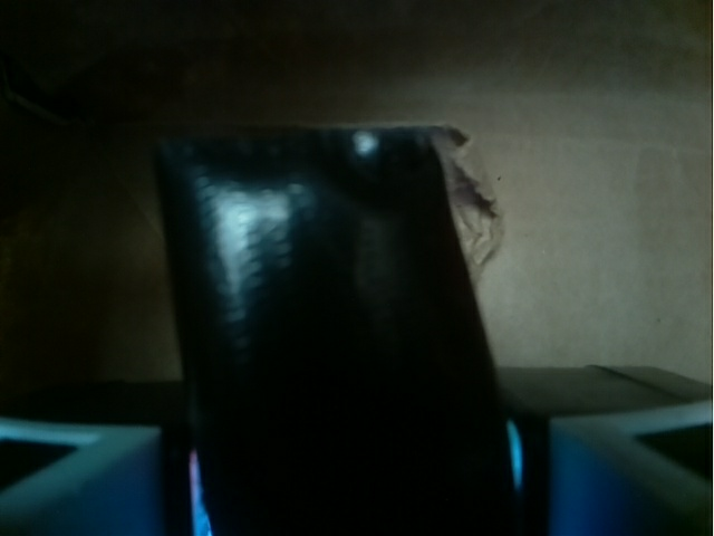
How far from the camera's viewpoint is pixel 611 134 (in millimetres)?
68

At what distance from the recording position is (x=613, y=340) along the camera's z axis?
65mm

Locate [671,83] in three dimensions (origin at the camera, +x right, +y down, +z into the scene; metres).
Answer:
(0.067, -0.038, 0.066)

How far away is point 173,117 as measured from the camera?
79 millimetres

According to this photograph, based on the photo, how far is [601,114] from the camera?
68 mm

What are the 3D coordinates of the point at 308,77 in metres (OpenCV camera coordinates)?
(-0.006, -0.041, 0.075)

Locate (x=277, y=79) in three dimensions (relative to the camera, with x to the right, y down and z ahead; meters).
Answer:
(-0.013, -0.041, 0.076)

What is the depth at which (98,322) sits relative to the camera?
0.250ft

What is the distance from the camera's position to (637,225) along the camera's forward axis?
0.219 ft

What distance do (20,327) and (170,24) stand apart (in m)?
0.071

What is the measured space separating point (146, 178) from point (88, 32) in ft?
0.096

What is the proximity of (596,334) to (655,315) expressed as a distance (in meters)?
0.012

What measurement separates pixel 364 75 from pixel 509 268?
48 millimetres

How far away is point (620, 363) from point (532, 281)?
2.1 centimetres

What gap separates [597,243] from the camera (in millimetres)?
68

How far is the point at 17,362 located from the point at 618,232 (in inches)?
5.02

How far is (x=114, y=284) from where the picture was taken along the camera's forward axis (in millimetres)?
77

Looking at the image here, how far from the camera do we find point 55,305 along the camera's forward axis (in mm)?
76
